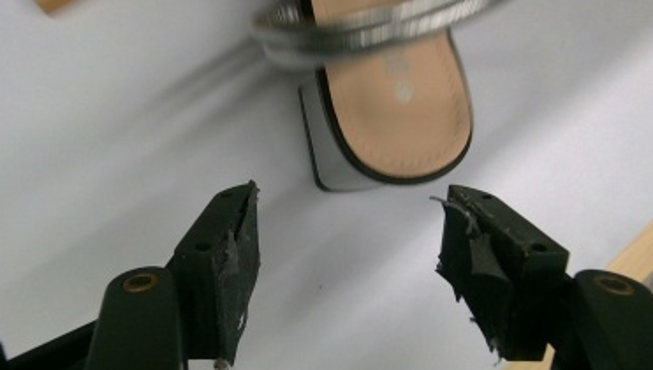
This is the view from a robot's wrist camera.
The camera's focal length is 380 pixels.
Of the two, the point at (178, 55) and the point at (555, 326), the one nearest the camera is the point at (555, 326).
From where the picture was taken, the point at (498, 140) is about 196 mm away.
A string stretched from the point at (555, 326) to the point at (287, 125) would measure 134 mm.
